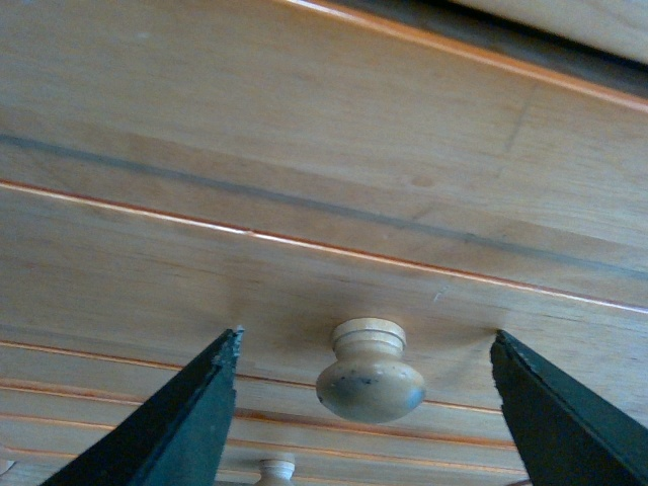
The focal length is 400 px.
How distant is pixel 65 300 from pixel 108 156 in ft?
0.16

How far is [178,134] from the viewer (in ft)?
0.20

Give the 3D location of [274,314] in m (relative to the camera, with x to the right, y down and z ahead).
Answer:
(-0.012, 0.016, 0.097)

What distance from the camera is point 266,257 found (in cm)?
8.2

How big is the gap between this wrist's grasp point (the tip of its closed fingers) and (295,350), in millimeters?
20

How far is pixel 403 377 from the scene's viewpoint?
8.7 cm

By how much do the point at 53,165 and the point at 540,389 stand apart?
0.321 feet

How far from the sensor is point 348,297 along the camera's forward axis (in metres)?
0.09

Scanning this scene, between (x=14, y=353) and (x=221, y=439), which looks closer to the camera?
(x=221, y=439)

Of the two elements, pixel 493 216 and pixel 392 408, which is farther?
pixel 392 408

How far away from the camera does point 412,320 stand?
0.10m

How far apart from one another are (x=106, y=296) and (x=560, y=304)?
0.341 feet

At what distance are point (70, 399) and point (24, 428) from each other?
5.7cm

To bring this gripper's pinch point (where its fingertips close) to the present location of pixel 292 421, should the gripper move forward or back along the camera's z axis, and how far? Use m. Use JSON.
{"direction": "forward", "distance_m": 0.058}

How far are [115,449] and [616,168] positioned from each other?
3.49 inches

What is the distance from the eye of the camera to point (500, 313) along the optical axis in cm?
9.4

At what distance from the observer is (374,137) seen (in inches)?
2.37

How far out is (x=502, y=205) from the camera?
0.07 m

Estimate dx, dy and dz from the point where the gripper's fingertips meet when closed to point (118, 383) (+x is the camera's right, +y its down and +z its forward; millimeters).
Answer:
(-77, 23, 33)

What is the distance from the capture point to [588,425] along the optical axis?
6.7 cm

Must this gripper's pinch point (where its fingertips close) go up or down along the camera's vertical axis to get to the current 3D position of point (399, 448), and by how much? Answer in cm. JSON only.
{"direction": "down", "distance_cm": 7.0}

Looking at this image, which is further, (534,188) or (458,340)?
(458,340)

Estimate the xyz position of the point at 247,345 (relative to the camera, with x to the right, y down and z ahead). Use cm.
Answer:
(-2.1, 2.7, 10.9)

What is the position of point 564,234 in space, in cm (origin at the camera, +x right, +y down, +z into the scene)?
(4.4, -0.2, 7.3)

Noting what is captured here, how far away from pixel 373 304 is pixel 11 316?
9.3 centimetres

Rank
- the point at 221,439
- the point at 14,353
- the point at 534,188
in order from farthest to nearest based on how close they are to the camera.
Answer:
the point at 14,353
the point at 221,439
the point at 534,188

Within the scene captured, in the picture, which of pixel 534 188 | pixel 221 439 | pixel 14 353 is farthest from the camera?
pixel 14 353
